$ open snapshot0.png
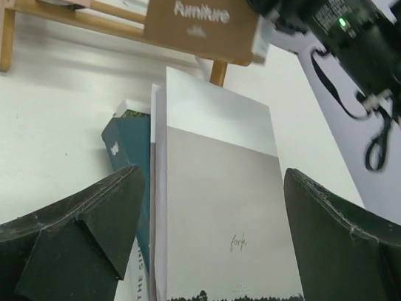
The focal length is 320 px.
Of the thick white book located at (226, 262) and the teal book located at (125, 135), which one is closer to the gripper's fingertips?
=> the thick white book
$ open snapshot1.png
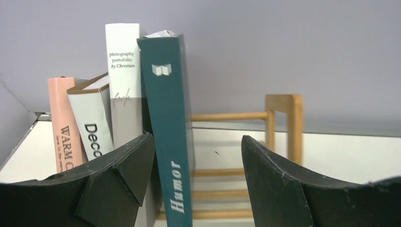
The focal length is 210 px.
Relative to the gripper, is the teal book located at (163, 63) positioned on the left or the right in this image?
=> left
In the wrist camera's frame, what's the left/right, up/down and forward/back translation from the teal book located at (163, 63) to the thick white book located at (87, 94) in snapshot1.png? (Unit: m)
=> 0.093 m left, 0.028 m down, 0.029 m forward
